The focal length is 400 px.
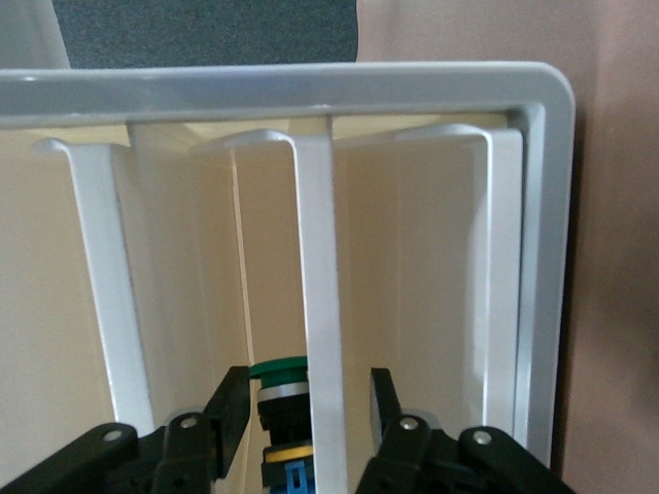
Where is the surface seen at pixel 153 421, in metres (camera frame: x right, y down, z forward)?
(-0.061, 0.058, 0.136)

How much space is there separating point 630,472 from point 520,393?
1.47 inches

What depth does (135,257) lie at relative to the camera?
12.9cm

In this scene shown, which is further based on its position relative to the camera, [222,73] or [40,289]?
[40,289]

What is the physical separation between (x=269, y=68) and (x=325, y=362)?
0.319 feet

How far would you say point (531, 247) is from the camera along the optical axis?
0.142m

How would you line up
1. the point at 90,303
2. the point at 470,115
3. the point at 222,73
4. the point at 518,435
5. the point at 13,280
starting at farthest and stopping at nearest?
the point at 90,303
the point at 13,280
the point at 518,435
the point at 470,115
the point at 222,73

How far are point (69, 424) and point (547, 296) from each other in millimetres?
240

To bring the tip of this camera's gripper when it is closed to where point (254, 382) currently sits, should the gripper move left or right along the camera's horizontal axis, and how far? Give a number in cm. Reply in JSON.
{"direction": "left", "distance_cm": 2.8}

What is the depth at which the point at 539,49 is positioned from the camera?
157mm

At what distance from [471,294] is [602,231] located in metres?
0.056

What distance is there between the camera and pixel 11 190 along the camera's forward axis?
17.5 centimetres

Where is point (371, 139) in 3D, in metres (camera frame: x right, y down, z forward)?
(0.016, -0.046, 0.162)

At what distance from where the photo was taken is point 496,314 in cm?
14.9

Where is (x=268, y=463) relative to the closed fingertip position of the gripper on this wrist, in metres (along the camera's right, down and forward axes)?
(-0.018, 0.030, 0.009)

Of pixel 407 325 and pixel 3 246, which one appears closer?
pixel 3 246

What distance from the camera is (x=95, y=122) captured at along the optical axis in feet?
0.373

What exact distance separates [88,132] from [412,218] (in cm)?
17.1

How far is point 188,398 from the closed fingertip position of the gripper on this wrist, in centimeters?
5.7

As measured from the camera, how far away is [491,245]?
145mm

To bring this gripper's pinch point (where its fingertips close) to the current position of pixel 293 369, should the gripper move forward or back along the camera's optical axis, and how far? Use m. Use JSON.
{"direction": "forward", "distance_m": 0.029}

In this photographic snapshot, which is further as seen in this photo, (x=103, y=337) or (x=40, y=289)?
(x=40, y=289)

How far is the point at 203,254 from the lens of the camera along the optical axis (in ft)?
0.779

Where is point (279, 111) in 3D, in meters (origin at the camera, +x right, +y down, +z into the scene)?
(-0.016, -0.041, 0.118)

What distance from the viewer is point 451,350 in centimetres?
20.3

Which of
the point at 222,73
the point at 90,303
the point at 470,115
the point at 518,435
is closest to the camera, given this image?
the point at 222,73

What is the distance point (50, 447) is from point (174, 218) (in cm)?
13.2
